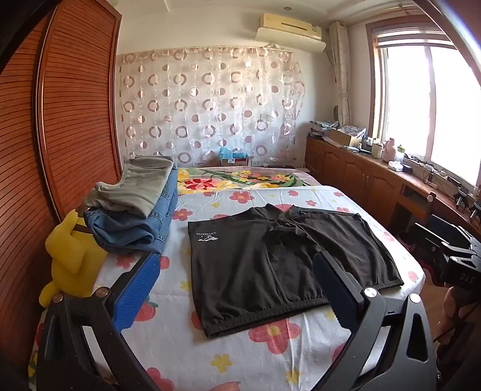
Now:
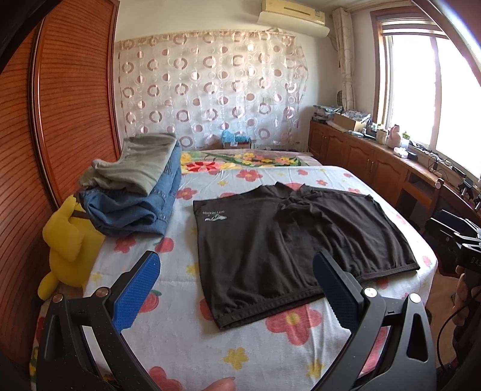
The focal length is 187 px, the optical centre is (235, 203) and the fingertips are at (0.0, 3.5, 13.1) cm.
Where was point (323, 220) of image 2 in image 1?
[308, 241]
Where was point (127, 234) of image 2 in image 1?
[128, 251]
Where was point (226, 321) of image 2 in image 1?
[213, 330]
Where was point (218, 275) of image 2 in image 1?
[208, 291]
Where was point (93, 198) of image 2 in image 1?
[97, 218]
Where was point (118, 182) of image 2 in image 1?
[120, 205]
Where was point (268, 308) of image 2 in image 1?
[251, 321]
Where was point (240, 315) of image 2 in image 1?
[226, 326]
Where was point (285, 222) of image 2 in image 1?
[272, 243]
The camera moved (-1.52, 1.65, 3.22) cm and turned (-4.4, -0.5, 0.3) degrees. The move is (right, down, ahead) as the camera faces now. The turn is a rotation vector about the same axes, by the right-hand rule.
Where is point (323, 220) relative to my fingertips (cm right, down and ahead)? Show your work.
Same point in image 1: (308, 241)
Lens distortion: too large to triangulate
Depth ~ 31.9 cm
Right of the camera ~ 16.3 cm
Down from the camera ~ 3.2 cm
From the fingertips = (right, down, depth) - fingertips = (16.3, 3.2, 31.9) - (0.0, 3.5, 13.1) = (16.3, -0.3, 18.8) cm
Would the fingertips close on that exact spot? no
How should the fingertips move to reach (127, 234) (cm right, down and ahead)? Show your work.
Same point in image 1: (128, 251)
Lens distortion: too large to triangulate
Depth ~ 28.3 cm
Right of the camera ~ -18.8 cm
Down from the camera ~ 5.3 cm
From the fingertips = (right, down, depth) - fingertips = (-18.8, 5.3, 28.3) - (0.0, 3.5, 13.1) = (-18.8, 1.8, 15.2) cm
Would the fingertips close on that exact spot? no
